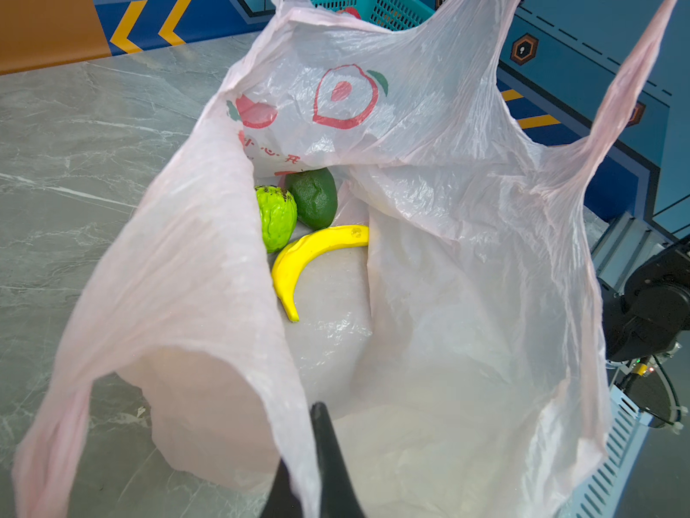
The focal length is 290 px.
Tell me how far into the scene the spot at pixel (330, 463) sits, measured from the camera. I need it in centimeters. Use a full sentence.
The distance between the lens and the spot at pixel (330, 463) is 6.9 cm.

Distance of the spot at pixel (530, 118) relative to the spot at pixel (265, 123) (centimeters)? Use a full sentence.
The distance separating the spot at pixel (265, 123) and the spot at pixel (530, 118) is roughly 59.8 cm.

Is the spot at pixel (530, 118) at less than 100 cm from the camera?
yes

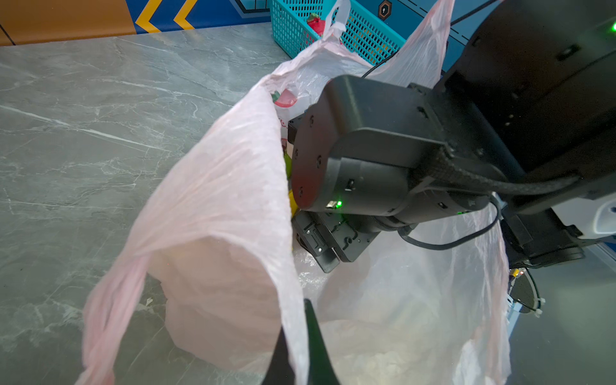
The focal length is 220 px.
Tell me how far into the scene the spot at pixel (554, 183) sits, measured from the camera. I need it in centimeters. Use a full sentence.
The distance between the lens and the spot at pixel (554, 183) is 8.6 cm.

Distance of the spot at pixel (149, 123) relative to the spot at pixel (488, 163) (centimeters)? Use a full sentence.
The distance separating the spot at pixel (488, 163) and the spot at pixel (149, 123) is roughly 44.3 cm.

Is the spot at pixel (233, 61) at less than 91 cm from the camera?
yes

